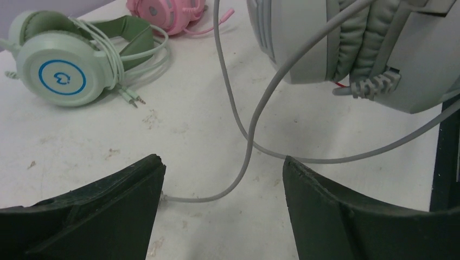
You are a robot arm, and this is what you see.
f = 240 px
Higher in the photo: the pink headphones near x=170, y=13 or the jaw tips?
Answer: the pink headphones near x=170, y=13
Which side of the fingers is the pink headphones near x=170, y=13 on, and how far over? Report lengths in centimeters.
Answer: 10.3 to the left
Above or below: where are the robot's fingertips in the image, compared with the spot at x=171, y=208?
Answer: above
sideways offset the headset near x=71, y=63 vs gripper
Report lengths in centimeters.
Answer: 19.9 to the left
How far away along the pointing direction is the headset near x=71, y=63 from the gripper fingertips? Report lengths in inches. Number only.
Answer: 6.8
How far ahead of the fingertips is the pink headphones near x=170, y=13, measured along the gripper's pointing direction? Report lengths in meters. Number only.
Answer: 0.344
